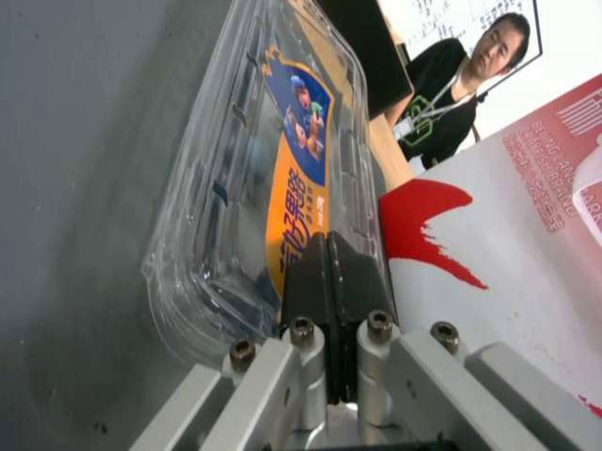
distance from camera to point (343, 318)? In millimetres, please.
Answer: 100 mm
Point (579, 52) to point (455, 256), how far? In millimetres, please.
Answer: 2915 mm
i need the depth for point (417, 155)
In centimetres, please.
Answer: 187.2 cm
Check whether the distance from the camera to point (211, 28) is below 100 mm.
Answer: no
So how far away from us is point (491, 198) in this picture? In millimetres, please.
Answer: 285 mm
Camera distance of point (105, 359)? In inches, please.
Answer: 3.3 in
